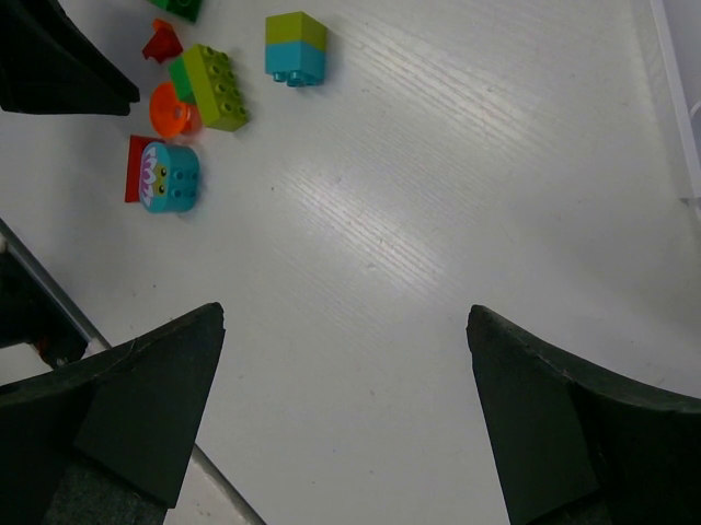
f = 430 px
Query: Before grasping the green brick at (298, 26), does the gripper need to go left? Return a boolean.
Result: True
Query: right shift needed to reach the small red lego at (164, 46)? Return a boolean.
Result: False
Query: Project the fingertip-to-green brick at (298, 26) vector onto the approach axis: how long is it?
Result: 22.8cm.
